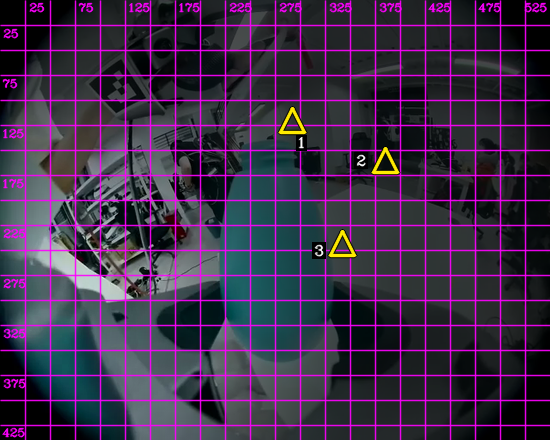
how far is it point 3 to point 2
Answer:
4.79 m
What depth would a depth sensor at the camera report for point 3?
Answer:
0.36 m
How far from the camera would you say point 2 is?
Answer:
3.24 m
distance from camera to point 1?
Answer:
3.36 m
